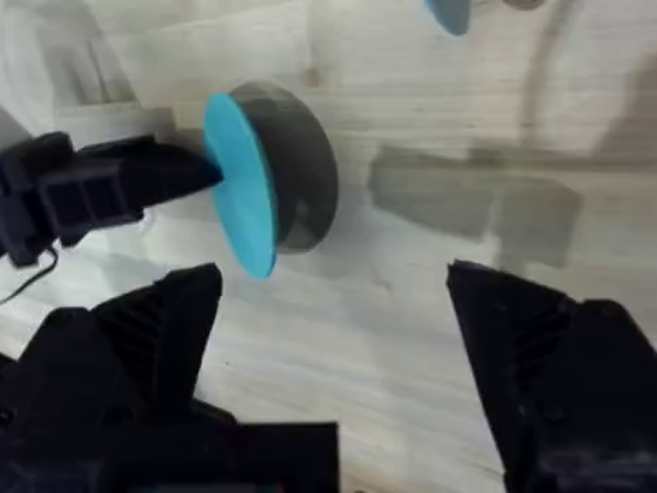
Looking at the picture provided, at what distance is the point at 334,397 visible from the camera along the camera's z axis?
381 millimetres

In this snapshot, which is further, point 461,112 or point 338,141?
point 338,141

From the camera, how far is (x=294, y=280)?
0.353m

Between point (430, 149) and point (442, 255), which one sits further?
point (442, 255)

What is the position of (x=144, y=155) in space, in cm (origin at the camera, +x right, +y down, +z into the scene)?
(-12.3, -6.1, 33.5)

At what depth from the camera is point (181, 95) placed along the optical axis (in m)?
0.343

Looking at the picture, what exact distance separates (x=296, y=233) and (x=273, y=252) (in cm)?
6.1

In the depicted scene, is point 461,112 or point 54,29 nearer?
point 461,112

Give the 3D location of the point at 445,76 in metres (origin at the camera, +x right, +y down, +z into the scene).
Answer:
(0.057, -0.082, 0.240)

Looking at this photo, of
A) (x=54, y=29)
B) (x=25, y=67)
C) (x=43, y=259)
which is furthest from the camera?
(x=43, y=259)

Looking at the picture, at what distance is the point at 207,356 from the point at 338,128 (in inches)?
10.53

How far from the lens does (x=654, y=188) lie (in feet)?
0.690

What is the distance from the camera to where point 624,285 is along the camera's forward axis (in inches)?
9.14

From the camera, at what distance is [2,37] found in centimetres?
43.9

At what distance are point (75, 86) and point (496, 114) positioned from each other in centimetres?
33.9

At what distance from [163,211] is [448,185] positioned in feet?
0.805

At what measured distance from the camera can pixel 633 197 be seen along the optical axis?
8.50 inches

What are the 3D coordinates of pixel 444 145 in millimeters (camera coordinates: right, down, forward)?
(59, -51, 254)

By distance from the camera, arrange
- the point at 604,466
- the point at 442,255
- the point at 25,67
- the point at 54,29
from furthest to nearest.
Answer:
1. the point at 25,67
2. the point at 54,29
3. the point at 442,255
4. the point at 604,466

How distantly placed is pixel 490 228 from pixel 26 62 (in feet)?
1.359

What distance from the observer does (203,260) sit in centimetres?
40.4

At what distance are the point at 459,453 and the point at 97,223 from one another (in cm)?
27.4

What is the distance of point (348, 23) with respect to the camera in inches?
10.12
